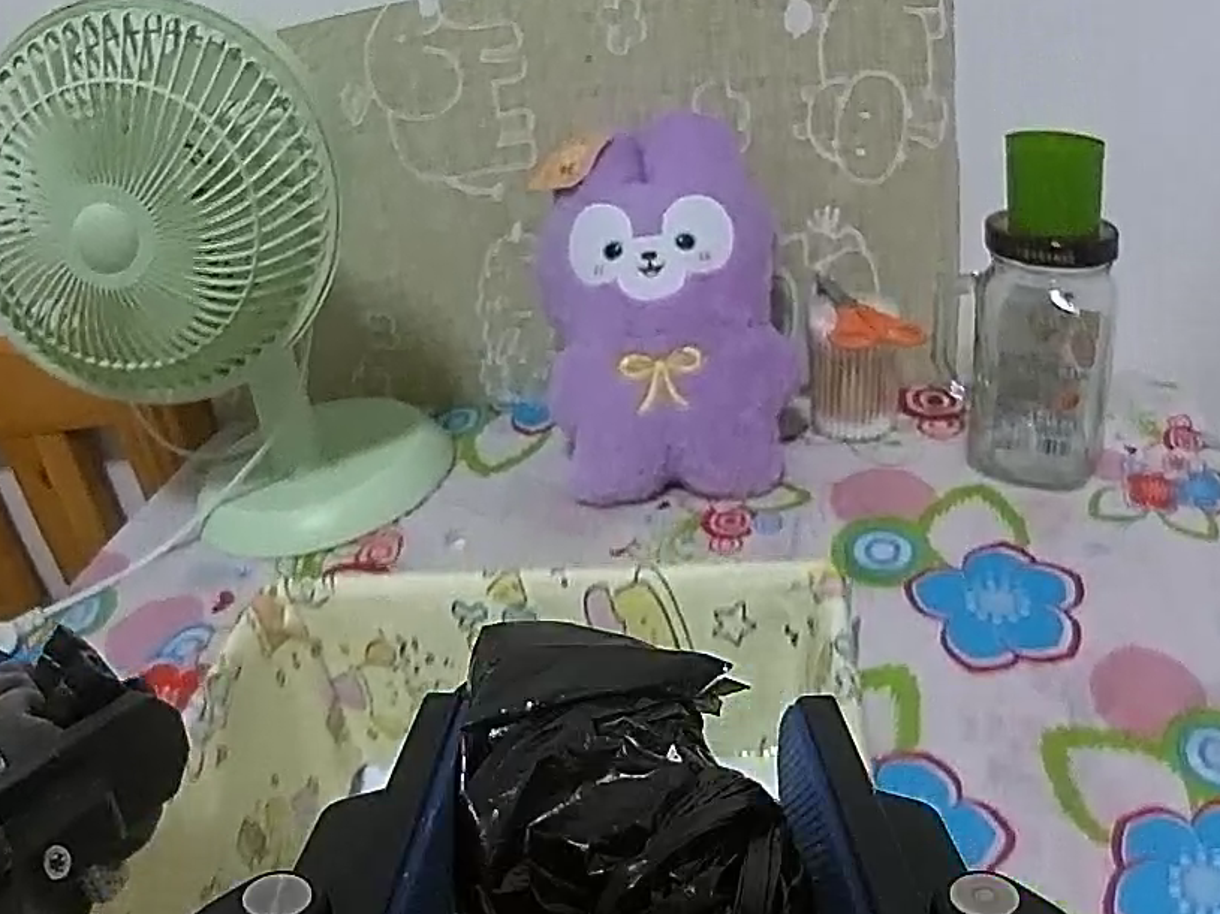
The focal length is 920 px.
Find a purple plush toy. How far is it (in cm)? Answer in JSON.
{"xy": [674, 373], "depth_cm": 47.7}
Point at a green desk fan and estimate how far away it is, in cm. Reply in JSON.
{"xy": [141, 183], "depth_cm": 35.4}
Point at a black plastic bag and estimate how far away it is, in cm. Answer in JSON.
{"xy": [632, 892], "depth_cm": 9.8}
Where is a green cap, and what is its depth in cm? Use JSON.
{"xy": [1048, 169], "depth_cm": 39.7}
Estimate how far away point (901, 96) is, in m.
0.505
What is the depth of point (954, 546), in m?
0.438
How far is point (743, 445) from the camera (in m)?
0.486
